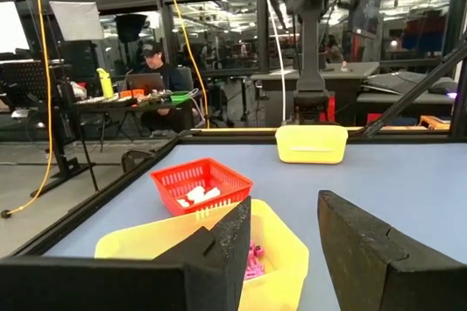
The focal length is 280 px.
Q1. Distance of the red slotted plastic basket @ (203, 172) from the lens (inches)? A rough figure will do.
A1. About 21in

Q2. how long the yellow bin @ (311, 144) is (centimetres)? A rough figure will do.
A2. About 14cm

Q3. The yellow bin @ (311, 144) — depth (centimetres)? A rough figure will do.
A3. About 64cm

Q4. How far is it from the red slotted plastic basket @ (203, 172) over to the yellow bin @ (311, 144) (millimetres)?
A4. About 255mm

